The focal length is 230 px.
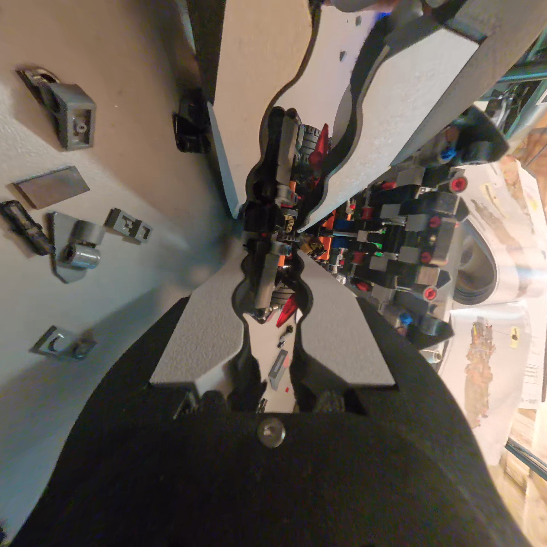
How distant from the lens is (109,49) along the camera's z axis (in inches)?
3.03

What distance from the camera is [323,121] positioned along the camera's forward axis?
0.262 metres

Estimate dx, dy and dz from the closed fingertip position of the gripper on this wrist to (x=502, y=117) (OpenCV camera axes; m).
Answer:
(1.658, -1.112, 1.506)

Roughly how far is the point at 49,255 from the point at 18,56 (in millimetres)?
54

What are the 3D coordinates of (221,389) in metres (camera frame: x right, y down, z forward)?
(-0.016, 0.035, 0.070)

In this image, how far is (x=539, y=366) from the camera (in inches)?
15.43

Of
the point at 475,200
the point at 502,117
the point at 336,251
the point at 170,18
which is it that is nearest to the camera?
the point at 170,18

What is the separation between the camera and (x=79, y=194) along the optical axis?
7.6 centimetres

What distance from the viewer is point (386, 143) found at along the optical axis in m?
0.092

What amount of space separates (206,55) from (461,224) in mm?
349

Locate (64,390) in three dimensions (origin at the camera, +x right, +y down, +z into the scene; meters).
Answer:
(-0.080, 0.045, 0.088)

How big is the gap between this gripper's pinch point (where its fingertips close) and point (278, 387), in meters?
0.228

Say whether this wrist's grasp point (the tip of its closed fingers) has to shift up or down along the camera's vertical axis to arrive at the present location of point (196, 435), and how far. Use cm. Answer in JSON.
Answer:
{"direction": "down", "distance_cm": 4.9}

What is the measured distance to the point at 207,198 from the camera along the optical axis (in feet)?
0.431

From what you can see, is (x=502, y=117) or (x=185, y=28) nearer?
(x=185, y=28)

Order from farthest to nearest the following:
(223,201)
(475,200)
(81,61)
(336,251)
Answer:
(475,200), (336,251), (223,201), (81,61)

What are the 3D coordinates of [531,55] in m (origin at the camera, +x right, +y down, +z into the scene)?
(3.336, -2.824, 2.968)

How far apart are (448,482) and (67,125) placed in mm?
125

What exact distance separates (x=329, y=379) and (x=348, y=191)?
8.7cm

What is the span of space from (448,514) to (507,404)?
459 millimetres

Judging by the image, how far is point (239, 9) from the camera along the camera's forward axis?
0.063m

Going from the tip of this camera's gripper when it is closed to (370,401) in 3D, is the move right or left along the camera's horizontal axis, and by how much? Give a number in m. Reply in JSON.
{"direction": "right", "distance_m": 0.024}

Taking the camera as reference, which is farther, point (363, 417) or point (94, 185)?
point (94, 185)

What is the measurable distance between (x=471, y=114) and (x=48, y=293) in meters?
0.178

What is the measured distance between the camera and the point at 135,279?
103 millimetres

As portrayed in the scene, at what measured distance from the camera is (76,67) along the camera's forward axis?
0.233 feet

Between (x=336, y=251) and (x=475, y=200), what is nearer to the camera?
(x=336, y=251)
